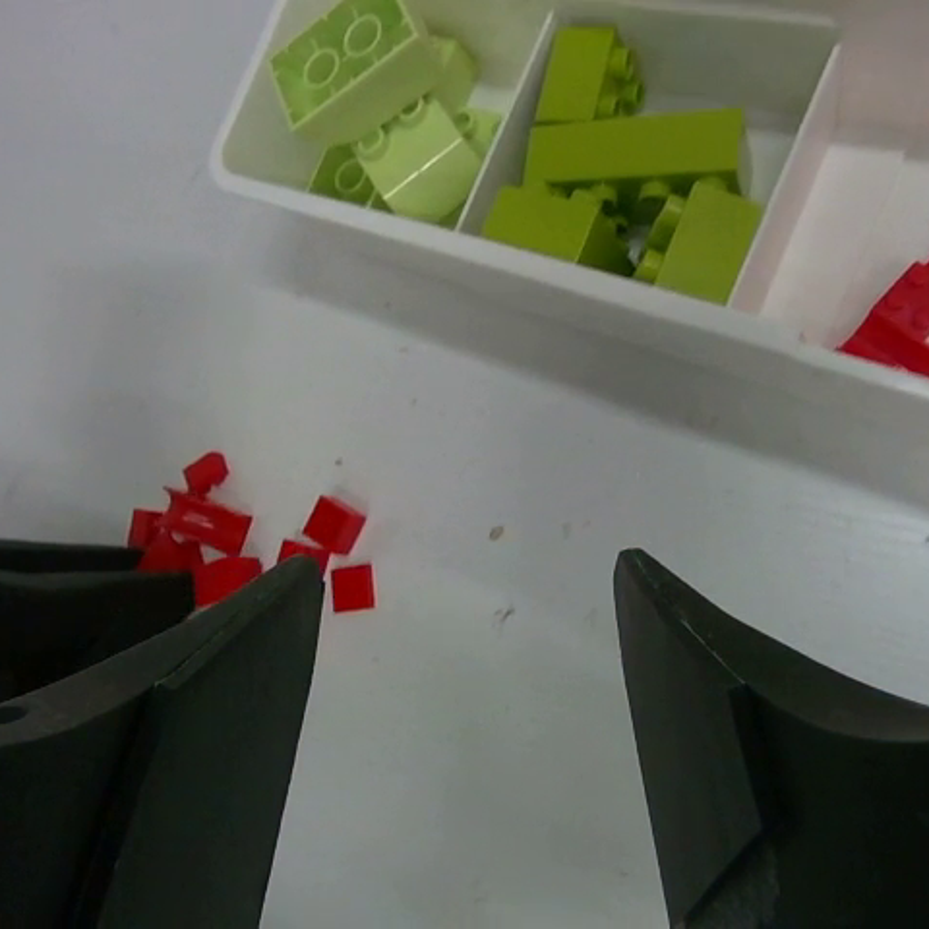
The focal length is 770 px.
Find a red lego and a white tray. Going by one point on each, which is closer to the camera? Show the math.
Red lego: at (337, 523), depth ≈ 27.2 cm
White tray: at (908, 120), depth ≈ 21.5 cm
Compare the depths: 21.5 < 27.2
Closer to the camera: white tray
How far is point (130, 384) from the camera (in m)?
0.338
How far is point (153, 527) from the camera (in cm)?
30.5
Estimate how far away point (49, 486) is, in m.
0.348
